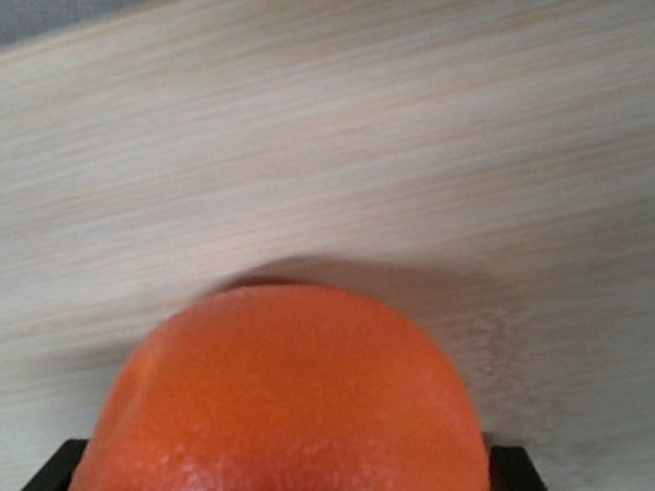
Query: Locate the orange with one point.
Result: (282, 452)
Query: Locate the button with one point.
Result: I can't tell, because I don't see any button.
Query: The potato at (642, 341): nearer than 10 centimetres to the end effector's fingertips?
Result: I don't see a potato.
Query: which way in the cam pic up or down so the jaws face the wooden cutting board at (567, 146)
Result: Up
